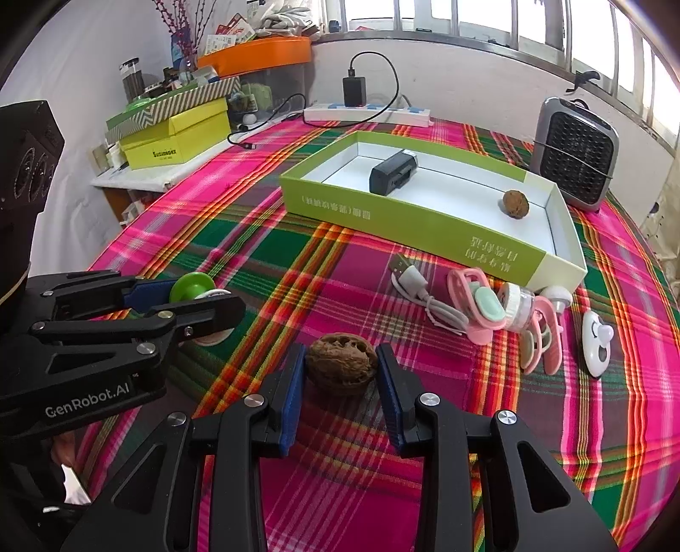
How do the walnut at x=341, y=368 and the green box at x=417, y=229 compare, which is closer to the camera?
Closer: the walnut
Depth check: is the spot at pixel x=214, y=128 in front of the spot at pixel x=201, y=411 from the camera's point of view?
no
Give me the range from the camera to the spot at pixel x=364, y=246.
Close to 7.4 inches.
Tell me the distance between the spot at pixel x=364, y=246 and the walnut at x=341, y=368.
Roughly 4.3 inches in a straight line.
